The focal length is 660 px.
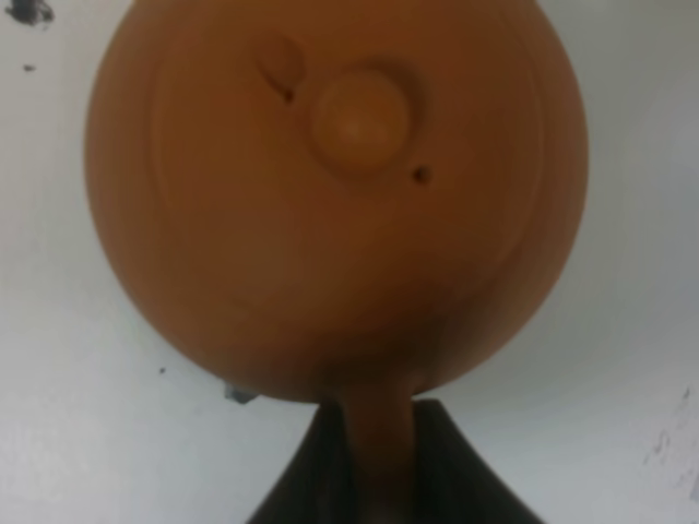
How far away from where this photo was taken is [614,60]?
0.170m

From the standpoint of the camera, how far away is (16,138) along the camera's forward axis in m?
0.161

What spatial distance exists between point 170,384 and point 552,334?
9.8cm

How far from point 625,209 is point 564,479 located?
7.2 cm

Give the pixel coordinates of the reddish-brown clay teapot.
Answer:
(329, 218)

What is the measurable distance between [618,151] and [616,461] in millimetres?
81

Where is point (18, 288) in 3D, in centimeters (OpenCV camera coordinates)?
(-8.1, 0.6, 16.3)

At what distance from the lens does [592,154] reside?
0.557 feet

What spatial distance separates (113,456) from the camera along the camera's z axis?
6.63 inches

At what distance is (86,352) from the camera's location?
16.6cm

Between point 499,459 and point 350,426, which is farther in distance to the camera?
point 499,459

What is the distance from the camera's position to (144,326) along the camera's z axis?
166 mm

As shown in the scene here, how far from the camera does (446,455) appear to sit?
94 mm

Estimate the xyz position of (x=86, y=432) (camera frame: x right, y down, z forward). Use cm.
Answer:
(-6.6, 4.2, 16.7)

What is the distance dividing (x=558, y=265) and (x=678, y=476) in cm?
6.7

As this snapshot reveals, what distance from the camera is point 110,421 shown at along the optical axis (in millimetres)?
168

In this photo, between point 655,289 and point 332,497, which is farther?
point 655,289
